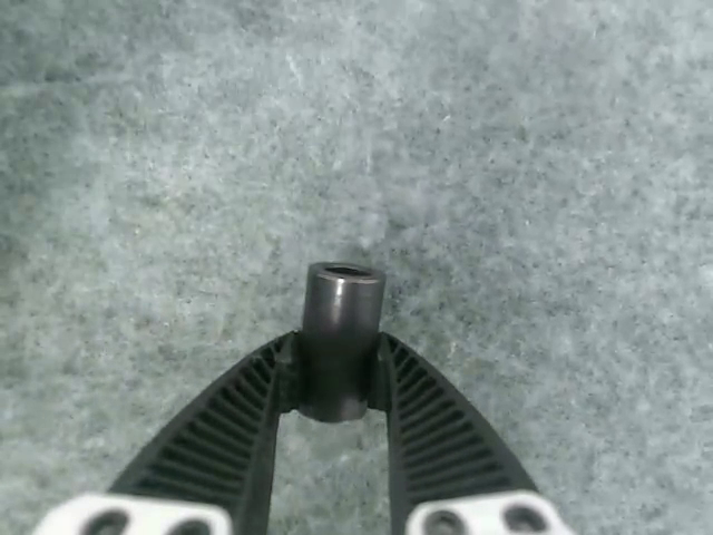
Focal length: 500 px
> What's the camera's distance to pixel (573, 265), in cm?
15.7 cm or so.
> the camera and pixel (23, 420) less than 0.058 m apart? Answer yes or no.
No.
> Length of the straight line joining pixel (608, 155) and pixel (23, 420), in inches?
It comes to 7.5 in.
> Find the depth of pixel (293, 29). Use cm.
It's roughly 15.7 cm from the lens.
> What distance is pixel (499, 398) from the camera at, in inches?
Roughly 5.9 in.
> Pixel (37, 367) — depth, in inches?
Close to 5.5 in.
